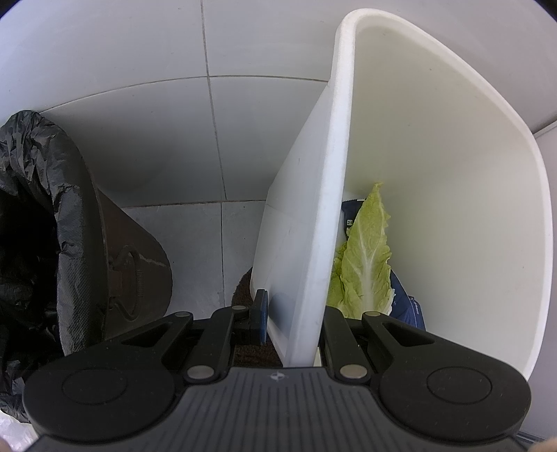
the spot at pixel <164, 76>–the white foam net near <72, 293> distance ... No white foam net in this image
the spot at pixel <328, 183> → the spot at pixel <178, 305> length ... 38 centimeters
tiled floor (x, y) ... <195, 226>
white plastic bin visible ... Yes
the spot at pixel <334, 203> compared to the spot at pixel <119, 84>, nearer ... The spot at pixel <334, 203>
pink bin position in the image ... Not in this picture
